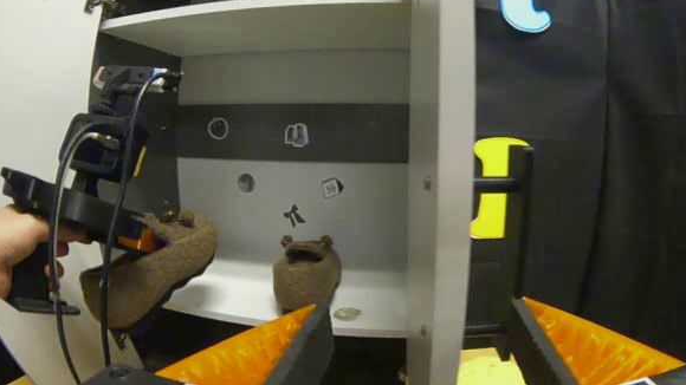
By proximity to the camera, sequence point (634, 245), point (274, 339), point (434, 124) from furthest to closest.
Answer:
point (634, 245), point (434, 124), point (274, 339)

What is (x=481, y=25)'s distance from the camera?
931 mm

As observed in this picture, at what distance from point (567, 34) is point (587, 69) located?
13.9cm

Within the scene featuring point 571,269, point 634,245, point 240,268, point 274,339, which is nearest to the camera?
point 274,339

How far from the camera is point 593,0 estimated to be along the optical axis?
87.5 cm

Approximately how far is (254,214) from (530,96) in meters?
0.830

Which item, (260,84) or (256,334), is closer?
(256,334)

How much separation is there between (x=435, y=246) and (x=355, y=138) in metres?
0.551

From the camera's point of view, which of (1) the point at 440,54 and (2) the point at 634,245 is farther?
(2) the point at 634,245

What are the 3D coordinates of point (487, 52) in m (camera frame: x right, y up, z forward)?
(0.404, 0.447, 0.947)

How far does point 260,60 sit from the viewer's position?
0.692 meters

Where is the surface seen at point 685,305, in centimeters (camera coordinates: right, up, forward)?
(82.8, -38.0, 63.3)

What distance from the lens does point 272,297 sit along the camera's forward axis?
541 millimetres

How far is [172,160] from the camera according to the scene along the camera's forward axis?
0.736m

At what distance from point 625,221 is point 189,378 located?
1.185 meters

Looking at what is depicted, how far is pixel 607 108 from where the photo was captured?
3.101 feet

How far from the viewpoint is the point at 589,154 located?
983mm

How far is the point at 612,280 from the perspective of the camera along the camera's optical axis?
95.1 centimetres

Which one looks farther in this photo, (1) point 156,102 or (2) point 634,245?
(2) point 634,245

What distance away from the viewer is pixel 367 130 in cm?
68.9

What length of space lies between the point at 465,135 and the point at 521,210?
6.5cm

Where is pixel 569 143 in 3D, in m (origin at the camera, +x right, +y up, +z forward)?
(0.675, 0.152, 0.983)

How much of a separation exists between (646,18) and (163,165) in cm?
131.5
